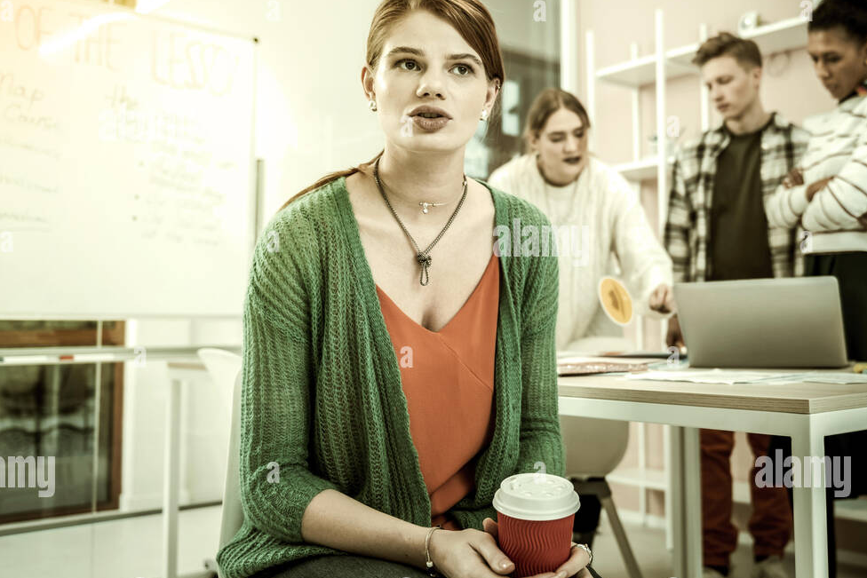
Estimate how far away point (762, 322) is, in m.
1.369
